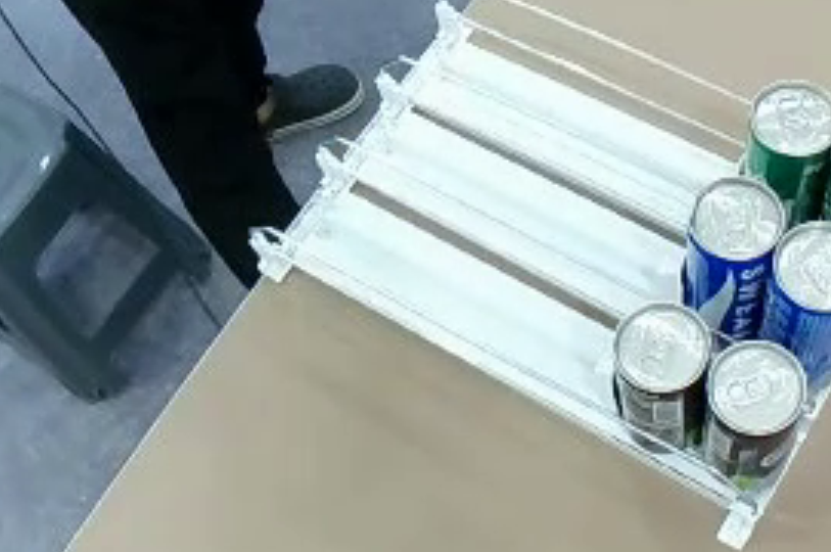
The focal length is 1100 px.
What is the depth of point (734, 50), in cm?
78.5
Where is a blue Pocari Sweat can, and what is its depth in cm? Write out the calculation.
Position in the image: (737, 210)
Endpoints: (688, 247), (772, 265)
Apparent size = √((772 − 688)² + (265 − 247)²) = 86 px
True size ≈ 4.6 cm
Distance = focal length × true size / apparent size = 1100 × 4.6 / 86 = 58.8 cm
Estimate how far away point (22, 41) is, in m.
2.145
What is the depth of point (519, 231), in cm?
74.6
